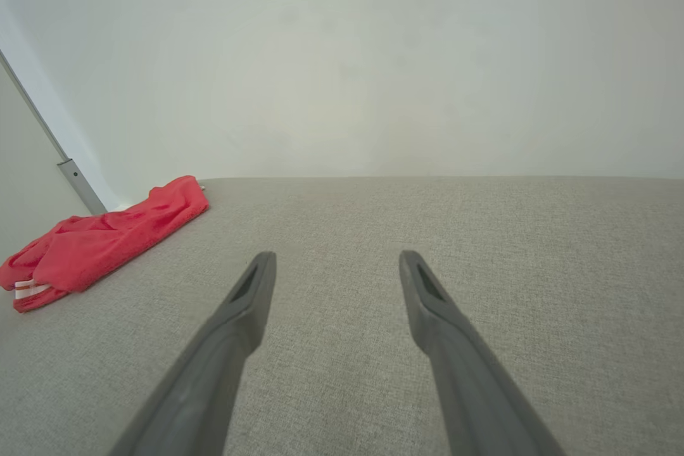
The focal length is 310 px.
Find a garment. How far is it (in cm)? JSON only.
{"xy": [101, 244], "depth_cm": 32.6}
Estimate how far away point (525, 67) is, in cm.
41.1
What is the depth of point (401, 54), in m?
0.46
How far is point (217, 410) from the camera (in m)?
0.06
